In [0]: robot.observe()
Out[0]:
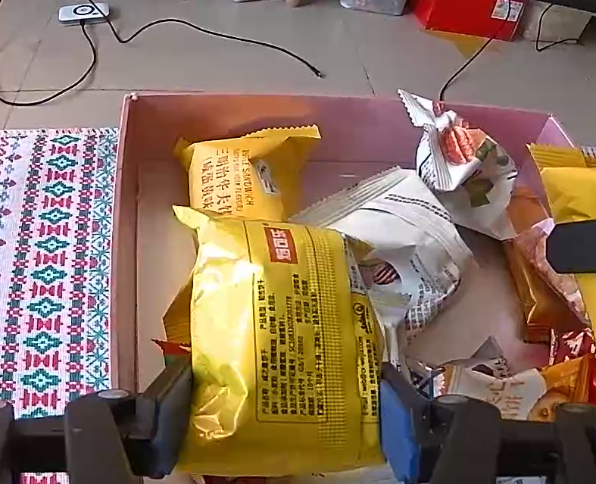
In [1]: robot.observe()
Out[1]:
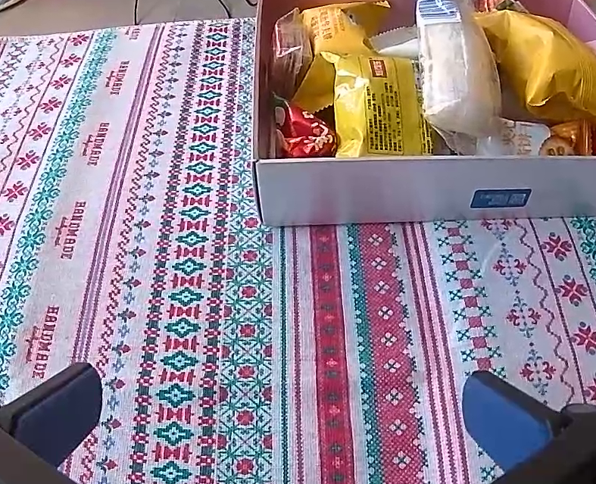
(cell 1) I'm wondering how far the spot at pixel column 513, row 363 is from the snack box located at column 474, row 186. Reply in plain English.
Measured in 3D, the distance from the snack box located at column 474, row 186 to the spot at pixel column 513, row 363 is 90 millimeters.
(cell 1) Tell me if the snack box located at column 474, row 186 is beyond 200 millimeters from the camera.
yes
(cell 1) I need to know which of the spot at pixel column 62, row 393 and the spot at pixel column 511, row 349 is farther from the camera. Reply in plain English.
Ranking the spot at pixel column 62, row 393 and the spot at pixel column 511, row 349 by depth, the farther comes out as the spot at pixel column 511, row 349.
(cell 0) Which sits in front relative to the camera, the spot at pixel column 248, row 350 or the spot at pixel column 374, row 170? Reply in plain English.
Of the spot at pixel column 248, row 350 and the spot at pixel column 374, row 170, the lower depth value goes to the spot at pixel column 248, row 350.
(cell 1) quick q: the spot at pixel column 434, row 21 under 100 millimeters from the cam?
no
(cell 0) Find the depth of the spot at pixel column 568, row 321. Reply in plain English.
The estimated depth of the spot at pixel column 568, row 321 from the camera is 254 millimeters.
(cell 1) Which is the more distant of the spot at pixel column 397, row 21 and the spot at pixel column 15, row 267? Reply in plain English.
Of the two, the spot at pixel column 397, row 21 and the spot at pixel column 15, row 267, the farther is the spot at pixel column 397, row 21.
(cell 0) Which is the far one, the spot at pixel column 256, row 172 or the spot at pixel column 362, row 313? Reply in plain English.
In terms of distance to the camera, between the spot at pixel column 256, row 172 and the spot at pixel column 362, row 313 the larger belongs to the spot at pixel column 256, row 172.
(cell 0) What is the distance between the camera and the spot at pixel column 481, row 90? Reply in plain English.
The spot at pixel column 481, row 90 lies at roughly 1041 millimeters from the camera.
